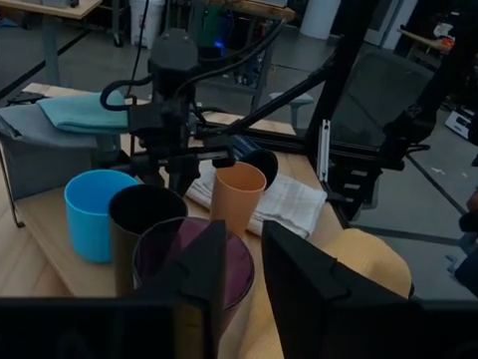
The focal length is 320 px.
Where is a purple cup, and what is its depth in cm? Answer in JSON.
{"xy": [162, 242], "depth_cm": 27.3}
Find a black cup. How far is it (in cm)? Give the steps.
Location: (260, 158)
Endpoints: (235, 135), (275, 177)
Apparent size = √((275 − 235)² + (177 − 135)²) = 58 px
Physical size ≈ 11.3 cm
Distance = focal length × physical size / apparent size = 320 × 11.3 / 58 = 62.3 cm
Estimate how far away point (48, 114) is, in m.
0.40
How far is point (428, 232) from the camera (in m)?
2.22
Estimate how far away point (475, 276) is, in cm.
106.3
